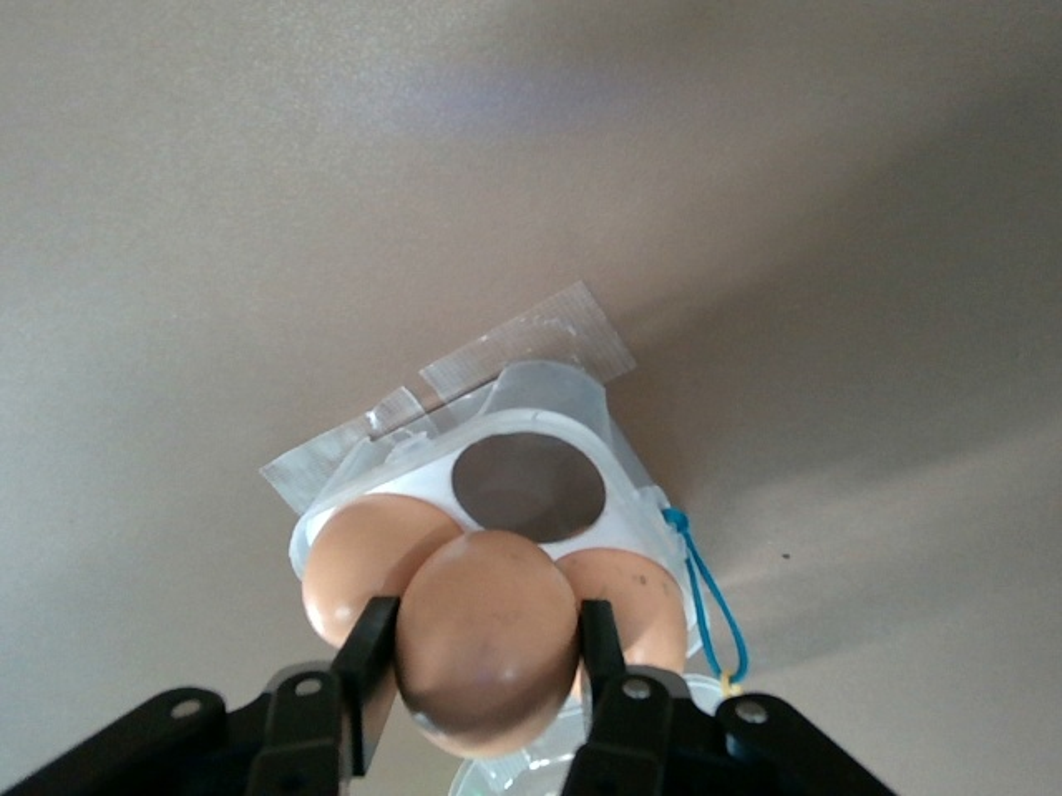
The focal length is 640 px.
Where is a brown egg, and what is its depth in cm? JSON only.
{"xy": [488, 617], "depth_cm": 13.8}
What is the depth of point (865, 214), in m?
0.16
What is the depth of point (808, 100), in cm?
14.7
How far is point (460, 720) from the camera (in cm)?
13.2
